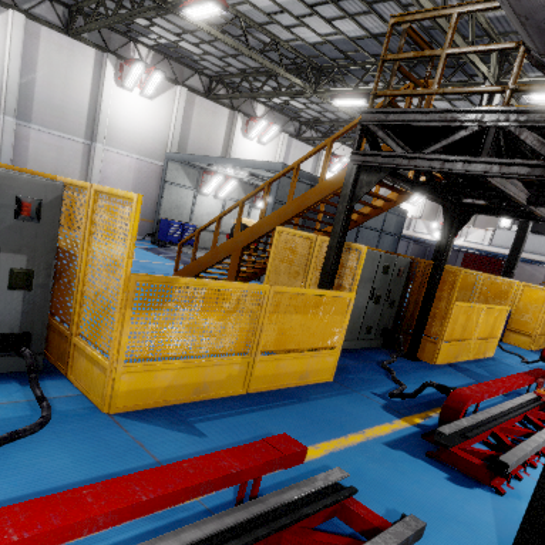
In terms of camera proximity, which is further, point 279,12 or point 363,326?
point 279,12

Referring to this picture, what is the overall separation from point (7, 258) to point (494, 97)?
15552 millimetres

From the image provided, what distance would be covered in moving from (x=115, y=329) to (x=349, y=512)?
9.05 ft

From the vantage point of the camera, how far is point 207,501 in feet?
11.4

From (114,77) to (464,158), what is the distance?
66.5 feet

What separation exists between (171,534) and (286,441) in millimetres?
1252

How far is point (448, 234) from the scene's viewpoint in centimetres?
1011

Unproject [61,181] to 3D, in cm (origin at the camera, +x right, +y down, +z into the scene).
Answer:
(-229, -96, 503)

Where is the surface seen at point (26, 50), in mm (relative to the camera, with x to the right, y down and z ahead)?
(-10039, -8856, 19435)

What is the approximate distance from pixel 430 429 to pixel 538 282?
135 ft

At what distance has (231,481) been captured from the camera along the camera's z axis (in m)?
2.90

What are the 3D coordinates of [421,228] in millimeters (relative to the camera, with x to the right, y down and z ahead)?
(11537, -3157, 36438)

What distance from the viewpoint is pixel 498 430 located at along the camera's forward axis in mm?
6549

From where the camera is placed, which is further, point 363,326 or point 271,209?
point 271,209

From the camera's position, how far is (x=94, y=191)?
4.97 metres

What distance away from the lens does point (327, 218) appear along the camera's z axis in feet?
66.6

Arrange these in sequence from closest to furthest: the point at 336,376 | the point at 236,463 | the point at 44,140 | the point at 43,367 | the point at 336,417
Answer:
the point at 236,463
the point at 43,367
the point at 336,417
the point at 336,376
the point at 44,140

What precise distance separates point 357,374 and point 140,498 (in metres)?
6.20

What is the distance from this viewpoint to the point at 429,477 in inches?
188

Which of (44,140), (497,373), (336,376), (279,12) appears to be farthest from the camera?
(44,140)

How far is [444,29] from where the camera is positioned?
1276 centimetres

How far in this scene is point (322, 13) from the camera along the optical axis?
634 inches
